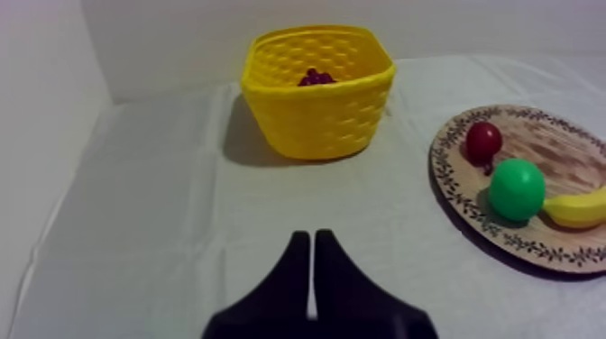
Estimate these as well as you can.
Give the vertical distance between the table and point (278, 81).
1.2 inches

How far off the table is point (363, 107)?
3.0 inches

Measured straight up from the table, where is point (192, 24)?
5.1 inches

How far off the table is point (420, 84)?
0.0 inches

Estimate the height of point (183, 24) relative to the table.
5.3 inches

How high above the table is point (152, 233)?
0.0 inches

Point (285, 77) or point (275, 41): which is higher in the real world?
point (275, 41)

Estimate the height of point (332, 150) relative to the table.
0.7 inches

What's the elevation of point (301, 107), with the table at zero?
3.5 inches

